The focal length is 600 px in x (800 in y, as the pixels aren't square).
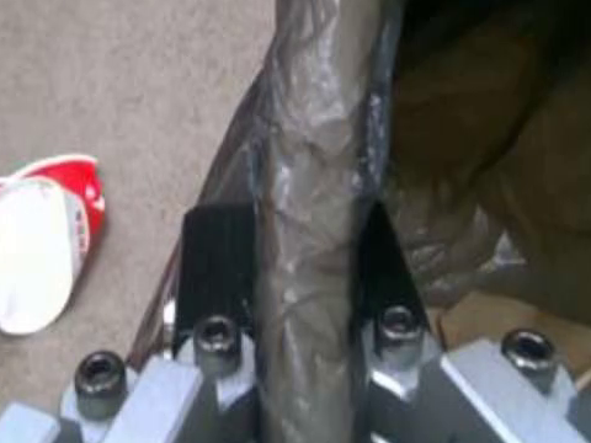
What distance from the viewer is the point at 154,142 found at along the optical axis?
57.5 centimetres

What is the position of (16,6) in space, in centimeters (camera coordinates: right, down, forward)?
(-30.9, -17.9, 64.2)

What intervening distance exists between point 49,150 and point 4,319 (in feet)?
0.469

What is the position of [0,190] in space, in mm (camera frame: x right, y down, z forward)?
(-230, -18, 456)

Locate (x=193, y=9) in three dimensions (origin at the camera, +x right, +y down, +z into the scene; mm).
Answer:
(-116, -183, 685)

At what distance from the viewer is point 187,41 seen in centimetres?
65.4

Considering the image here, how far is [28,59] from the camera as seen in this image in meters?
0.603

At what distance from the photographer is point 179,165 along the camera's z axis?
22.23 inches

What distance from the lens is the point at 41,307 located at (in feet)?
1.513

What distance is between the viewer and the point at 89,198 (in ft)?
1.669

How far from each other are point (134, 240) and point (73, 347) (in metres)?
0.088

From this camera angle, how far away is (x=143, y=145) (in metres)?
0.569

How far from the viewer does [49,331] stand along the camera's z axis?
466 mm

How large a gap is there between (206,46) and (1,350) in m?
0.325

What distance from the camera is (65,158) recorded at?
0.524 m
